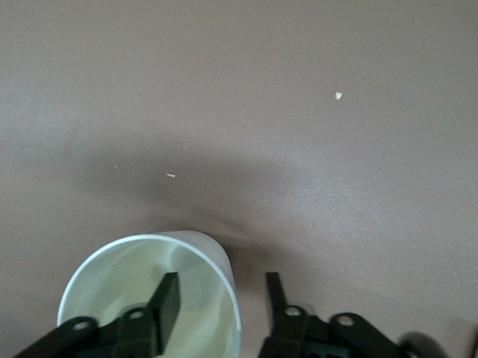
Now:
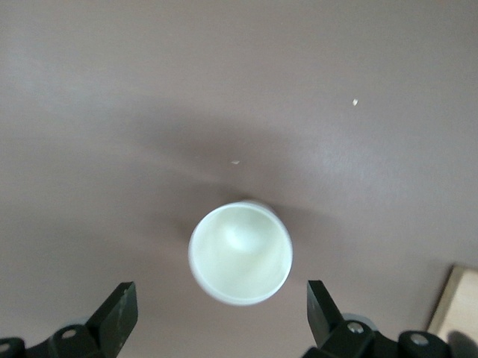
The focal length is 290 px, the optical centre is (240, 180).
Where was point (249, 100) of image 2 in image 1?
[191, 88]
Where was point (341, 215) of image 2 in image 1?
[321, 255]
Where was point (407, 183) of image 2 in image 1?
[411, 210]
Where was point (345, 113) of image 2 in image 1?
[324, 111]
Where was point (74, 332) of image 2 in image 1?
on the gripper
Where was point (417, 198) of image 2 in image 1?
[424, 231]
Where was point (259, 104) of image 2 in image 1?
[205, 95]
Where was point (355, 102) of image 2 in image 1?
[337, 96]
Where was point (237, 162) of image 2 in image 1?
[171, 176]
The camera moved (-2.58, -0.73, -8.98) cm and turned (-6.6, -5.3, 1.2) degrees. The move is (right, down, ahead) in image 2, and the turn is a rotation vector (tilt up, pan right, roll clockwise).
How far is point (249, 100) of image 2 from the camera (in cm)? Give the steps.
Match in image 1: (191, 88)
Lens distortion: small
Corrected for the turn = (191, 88) rotated by (6.6, 5.3, -1.2) degrees = (214, 52)
Parallax in y = 52 − 100 = -48 px
Pixels from centre = 52 − 180 = -128 px
Depth = (focal length × move down − pixels from centre × move ahead) / parallax = (290 × (-0.73) − (-128) × (-8.98)) / (-48) = (-211.7 − 1149.44) / (-48) = -1361.14 / (-48) = 28.4 cm
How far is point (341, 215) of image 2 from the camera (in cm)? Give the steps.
Match in image 1: (321, 255)
Lens distortion: small
Corrected for the turn = (321, 255) rotated by (6.6, 5.3, -1.2) degrees = (350, 220)
Parallax in x = 350 − 341 = 9 px, too small to triangulate
Estimated depth ≈ 28.3 cm
